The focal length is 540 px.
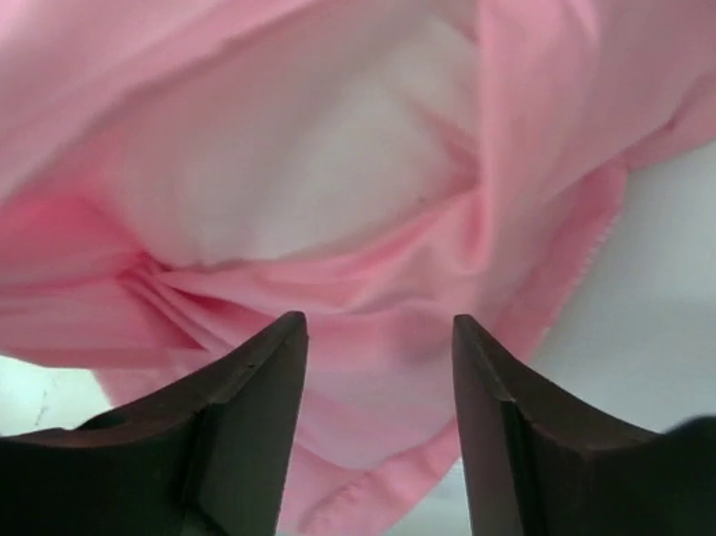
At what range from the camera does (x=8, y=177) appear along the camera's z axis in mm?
181

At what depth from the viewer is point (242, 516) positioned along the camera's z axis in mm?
94

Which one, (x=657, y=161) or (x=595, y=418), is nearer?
(x=595, y=418)

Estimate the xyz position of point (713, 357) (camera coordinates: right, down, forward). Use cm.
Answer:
(20.4, 5.2, 29.5)

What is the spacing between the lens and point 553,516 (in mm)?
56

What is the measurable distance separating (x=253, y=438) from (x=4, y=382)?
2.020ft

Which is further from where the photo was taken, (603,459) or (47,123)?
(47,123)

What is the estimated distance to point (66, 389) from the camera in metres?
0.553

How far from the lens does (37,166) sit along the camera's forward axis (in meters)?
0.182

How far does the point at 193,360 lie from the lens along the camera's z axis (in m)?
0.242

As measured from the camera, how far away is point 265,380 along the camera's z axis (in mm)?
107

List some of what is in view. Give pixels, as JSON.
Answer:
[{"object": "pillow", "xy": [359, 137]}]

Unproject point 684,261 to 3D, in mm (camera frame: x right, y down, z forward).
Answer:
(191, -4, 300)

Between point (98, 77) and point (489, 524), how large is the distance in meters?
0.177

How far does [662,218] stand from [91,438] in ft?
1.057

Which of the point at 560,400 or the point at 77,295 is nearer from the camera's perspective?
the point at 560,400

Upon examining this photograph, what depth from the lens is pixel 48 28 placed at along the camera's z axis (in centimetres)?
17.6

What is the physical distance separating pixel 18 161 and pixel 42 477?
0.165 m
